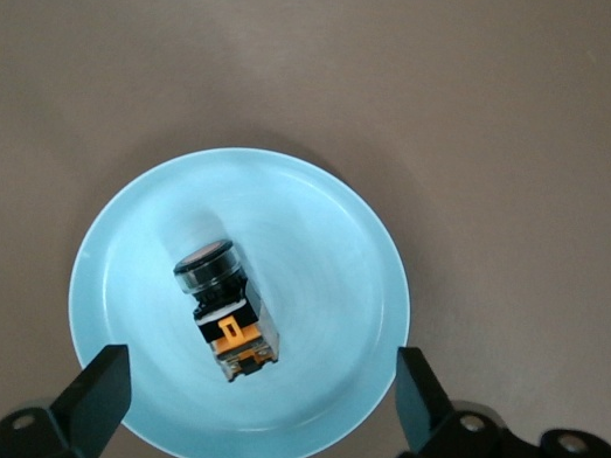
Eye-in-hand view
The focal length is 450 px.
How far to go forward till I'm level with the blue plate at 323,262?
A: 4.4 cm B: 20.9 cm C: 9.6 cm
C
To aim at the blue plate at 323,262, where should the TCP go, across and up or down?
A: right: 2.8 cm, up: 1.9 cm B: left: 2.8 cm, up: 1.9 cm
A
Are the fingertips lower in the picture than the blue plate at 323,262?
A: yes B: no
A
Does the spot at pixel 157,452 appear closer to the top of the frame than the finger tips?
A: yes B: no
B
